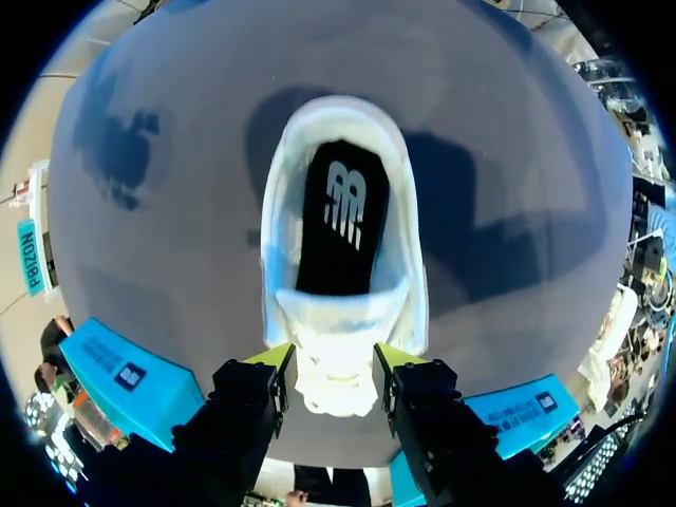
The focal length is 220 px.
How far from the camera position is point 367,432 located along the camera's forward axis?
0.308 meters

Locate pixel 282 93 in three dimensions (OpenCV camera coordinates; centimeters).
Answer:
(-5.0, -15.4, 16.2)

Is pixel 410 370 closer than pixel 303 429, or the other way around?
pixel 410 370

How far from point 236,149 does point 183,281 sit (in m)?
0.167

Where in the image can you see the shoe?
[283,226]

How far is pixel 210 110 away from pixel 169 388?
14.91 inches

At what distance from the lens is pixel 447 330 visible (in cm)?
23.4

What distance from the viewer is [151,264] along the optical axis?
0.725 ft

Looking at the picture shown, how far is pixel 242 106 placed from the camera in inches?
6.51

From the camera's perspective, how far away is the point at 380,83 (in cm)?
15.7

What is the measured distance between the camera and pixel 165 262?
219 millimetres

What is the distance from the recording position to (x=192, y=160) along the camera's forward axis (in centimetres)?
18.2

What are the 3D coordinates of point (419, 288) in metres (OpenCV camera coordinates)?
(0.046, 0.016, 0.115)

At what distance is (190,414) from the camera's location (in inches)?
9.67

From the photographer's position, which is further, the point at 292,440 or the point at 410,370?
the point at 292,440

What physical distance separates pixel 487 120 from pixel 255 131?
0.235 meters

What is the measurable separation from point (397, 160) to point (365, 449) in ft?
1.651

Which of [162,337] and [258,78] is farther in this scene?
[162,337]
